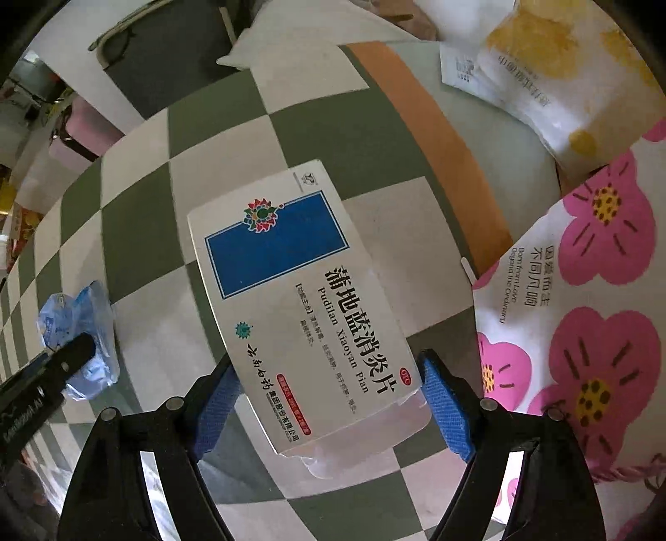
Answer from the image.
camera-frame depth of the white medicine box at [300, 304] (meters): 0.105
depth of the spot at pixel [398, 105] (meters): 0.178
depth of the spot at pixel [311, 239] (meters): 0.111
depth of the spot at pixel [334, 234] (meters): 0.113
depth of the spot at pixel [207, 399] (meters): 0.074
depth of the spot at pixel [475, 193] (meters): 0.172
